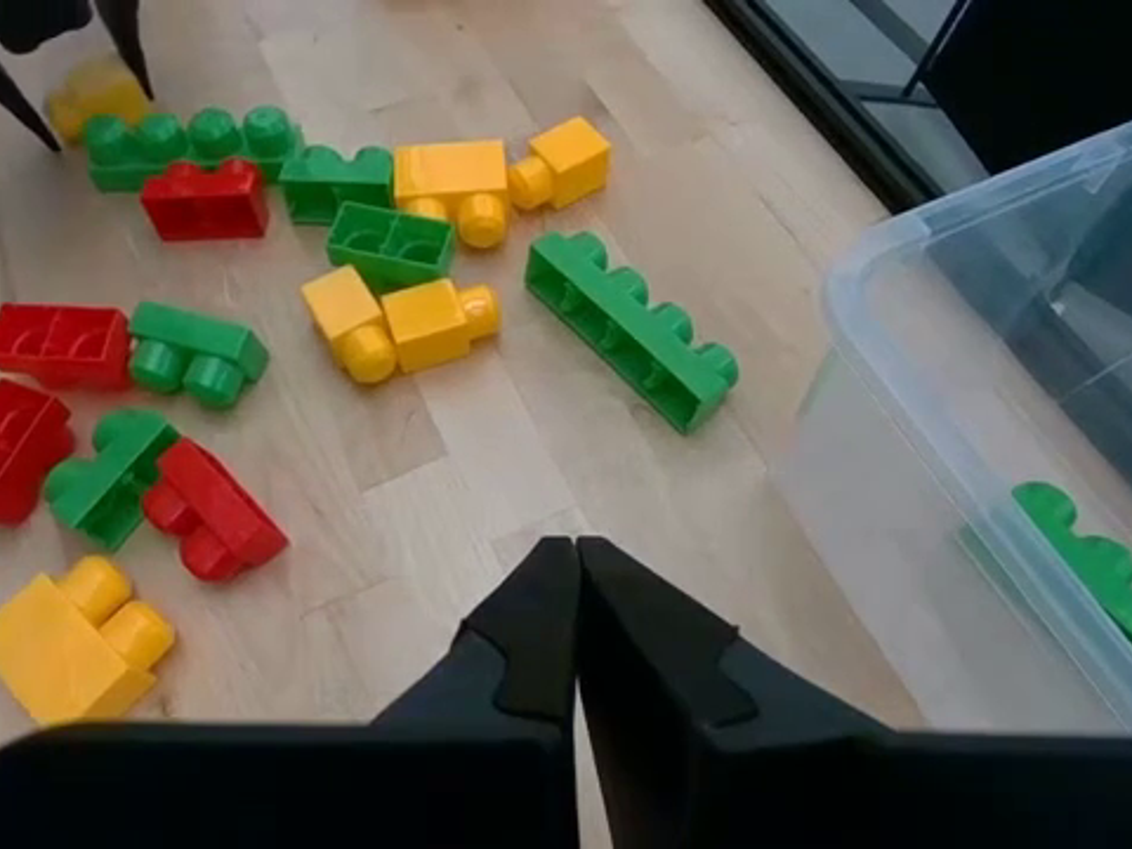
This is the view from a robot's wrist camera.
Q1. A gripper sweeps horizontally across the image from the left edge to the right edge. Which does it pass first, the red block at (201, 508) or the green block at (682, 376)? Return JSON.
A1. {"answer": "the red block"}

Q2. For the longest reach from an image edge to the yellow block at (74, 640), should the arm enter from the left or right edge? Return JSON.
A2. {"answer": "right"}

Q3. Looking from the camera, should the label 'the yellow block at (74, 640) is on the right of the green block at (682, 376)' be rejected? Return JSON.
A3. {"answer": "yes"}

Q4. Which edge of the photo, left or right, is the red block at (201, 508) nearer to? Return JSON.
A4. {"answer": "left"}

